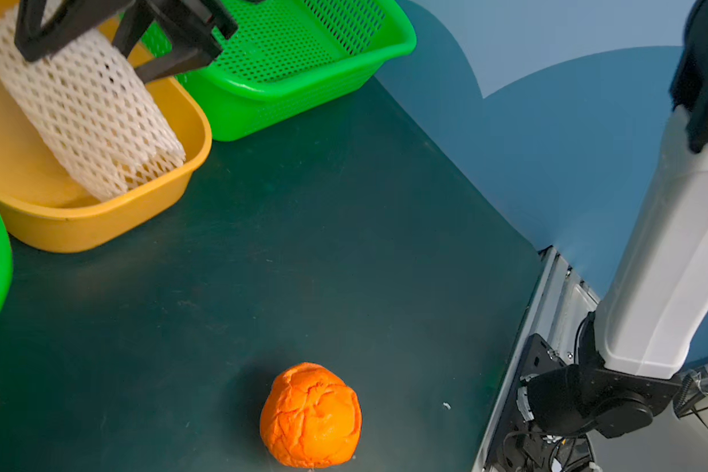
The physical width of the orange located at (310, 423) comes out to 3 inches.
